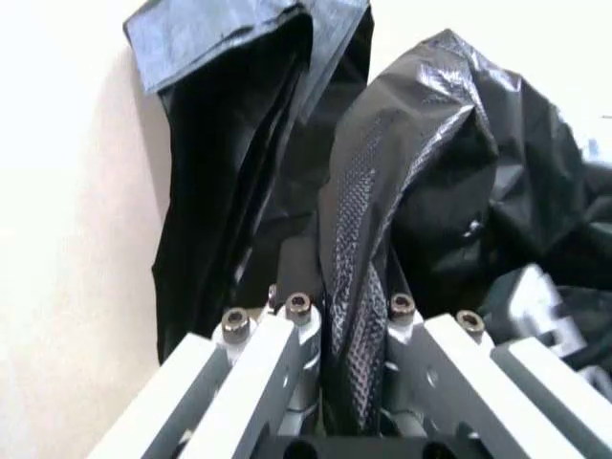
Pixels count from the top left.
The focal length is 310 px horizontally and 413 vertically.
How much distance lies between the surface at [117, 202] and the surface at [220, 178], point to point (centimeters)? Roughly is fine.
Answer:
13 cm.
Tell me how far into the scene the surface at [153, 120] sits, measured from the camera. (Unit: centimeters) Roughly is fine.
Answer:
33 cm.
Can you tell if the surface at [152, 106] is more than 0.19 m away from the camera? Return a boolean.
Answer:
True
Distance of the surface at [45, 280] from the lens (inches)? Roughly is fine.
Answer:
12 in.
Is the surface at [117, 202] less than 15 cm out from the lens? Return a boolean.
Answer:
False
